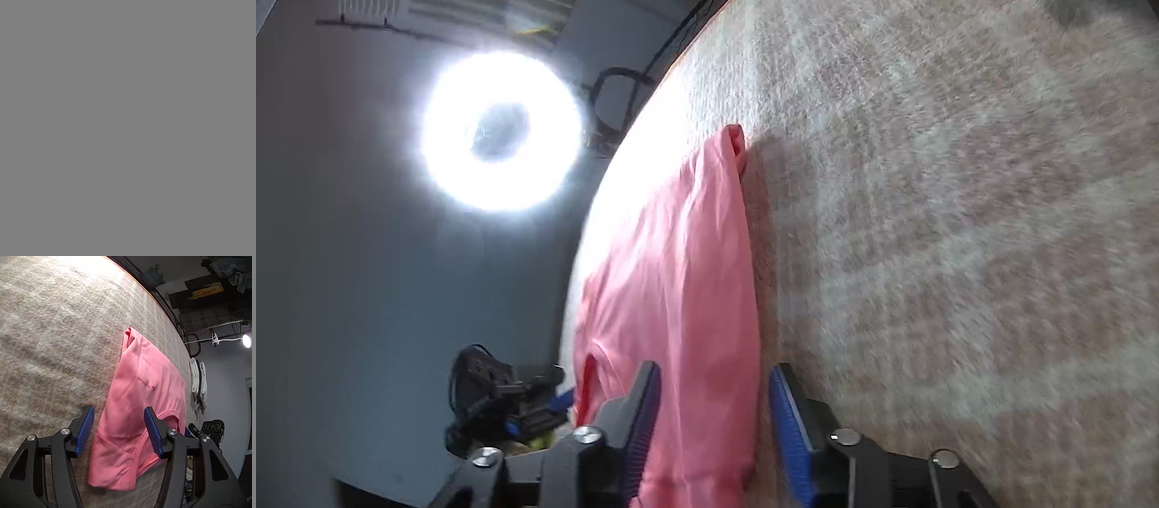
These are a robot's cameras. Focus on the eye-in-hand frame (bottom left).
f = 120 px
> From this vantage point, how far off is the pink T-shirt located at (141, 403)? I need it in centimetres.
14.9 centimetres.
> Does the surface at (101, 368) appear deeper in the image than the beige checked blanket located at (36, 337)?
Yes.
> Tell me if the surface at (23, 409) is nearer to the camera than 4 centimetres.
No.
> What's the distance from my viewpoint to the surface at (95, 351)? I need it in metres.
0.132 metres.
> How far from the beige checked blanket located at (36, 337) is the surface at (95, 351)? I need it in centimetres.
6.8 centimetres.
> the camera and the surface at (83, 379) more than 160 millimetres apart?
No.
